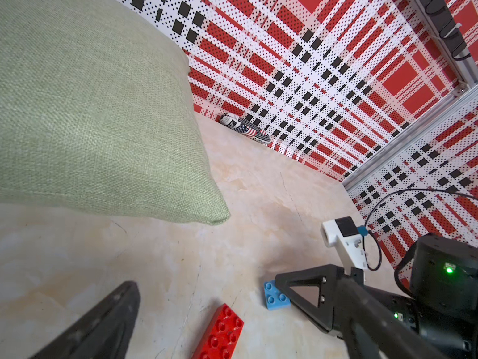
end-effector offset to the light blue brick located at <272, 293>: Right 5.1 cm; down 18.9 cm; forward 13.0 cm.
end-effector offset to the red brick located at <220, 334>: Left 1.7 cm; down 16.0 cm; forward 6.5 cm.
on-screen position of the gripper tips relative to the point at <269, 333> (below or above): Above.
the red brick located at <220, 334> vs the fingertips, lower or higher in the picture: Lower.
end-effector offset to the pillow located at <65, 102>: Left 12.7 cm; up 6.2 cm; forward 9.7 cm.
